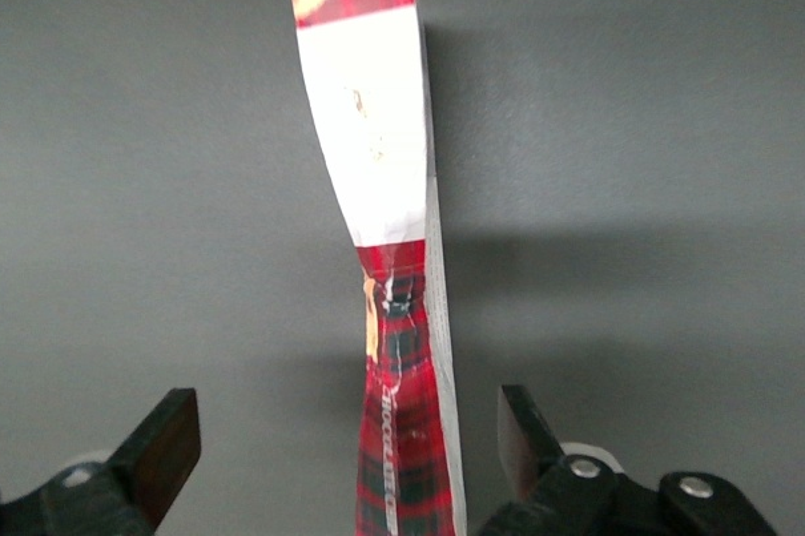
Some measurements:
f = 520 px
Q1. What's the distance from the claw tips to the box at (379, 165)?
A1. roughly 7.2 cm

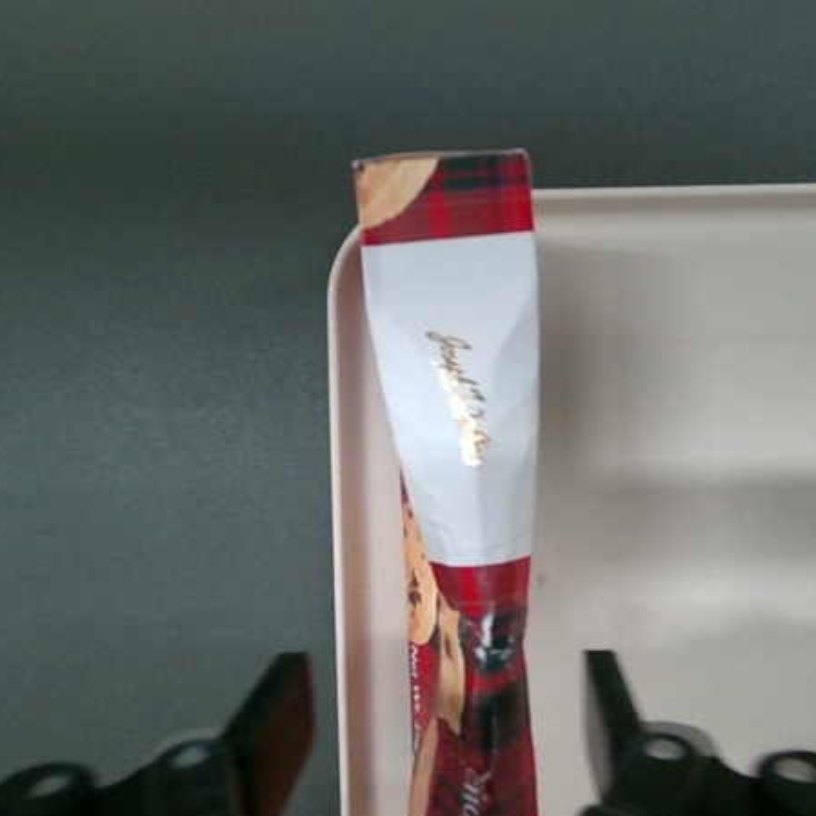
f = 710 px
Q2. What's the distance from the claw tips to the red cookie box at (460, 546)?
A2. roughly 3.2 cm

